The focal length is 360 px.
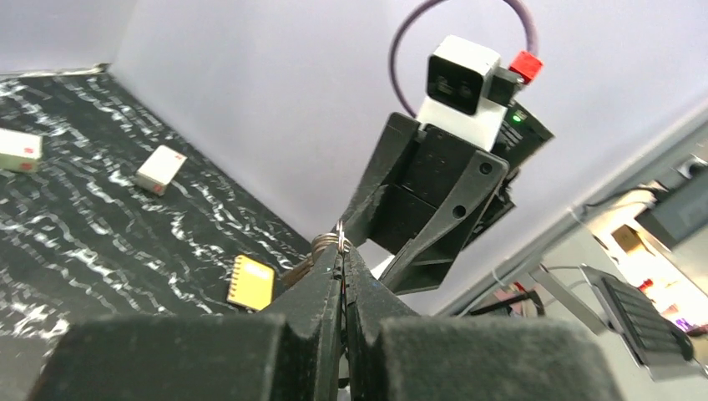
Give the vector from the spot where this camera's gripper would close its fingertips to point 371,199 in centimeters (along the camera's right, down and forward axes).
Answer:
(1.8, -2.1, 9.2)

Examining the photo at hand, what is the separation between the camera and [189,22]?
0.80 meters

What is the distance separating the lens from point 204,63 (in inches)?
32.50

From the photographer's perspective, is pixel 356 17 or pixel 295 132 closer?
pixel 356 17

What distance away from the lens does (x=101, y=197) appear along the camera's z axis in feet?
2.02

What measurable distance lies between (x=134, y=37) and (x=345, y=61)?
0.53 metres

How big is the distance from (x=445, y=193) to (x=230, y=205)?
25.37 inches

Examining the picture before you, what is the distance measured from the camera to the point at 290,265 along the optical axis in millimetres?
793

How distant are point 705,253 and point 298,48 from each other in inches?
136.15

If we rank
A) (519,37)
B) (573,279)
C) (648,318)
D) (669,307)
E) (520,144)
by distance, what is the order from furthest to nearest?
(669,307) > (573,279) > (648,318) > (519,37) > (520,144)

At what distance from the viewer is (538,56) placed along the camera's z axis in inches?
25.69

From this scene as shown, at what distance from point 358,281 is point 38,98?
34.19 inches

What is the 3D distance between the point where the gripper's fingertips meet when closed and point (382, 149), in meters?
0.12

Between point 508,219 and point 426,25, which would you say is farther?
point 508,219

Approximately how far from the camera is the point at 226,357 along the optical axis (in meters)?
0.03

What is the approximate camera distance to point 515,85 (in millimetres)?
229

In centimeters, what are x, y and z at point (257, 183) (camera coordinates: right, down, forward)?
(-22.3, -5.1, 89.8)

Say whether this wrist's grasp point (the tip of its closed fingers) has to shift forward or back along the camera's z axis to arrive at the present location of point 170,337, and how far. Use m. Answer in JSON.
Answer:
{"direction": "back", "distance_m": 0.117}

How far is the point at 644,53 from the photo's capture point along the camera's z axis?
2.004ft

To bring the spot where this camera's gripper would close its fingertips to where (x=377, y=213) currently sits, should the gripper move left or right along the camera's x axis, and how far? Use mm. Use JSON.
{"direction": "right", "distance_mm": 24}

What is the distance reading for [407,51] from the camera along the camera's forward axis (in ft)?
2.29

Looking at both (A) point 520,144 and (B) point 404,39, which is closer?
(A) point 520,144

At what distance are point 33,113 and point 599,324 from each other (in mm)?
1201

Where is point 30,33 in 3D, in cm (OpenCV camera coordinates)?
(-60.9, -32.7, 68.6)

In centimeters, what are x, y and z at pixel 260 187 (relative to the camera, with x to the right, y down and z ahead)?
(-21.7, -4.1, 89.8)

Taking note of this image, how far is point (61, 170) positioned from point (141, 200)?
130 millimetres

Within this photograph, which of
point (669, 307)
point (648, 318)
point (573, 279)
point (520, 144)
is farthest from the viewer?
point (669, 307)
